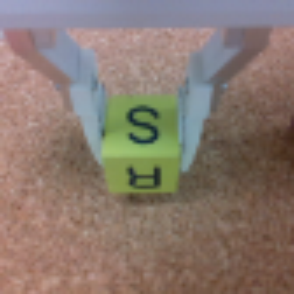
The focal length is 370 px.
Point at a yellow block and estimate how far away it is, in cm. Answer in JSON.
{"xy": [141, 152], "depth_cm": 16.8}
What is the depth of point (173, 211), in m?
0.190
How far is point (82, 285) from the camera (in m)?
0.172
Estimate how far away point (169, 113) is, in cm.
17.9
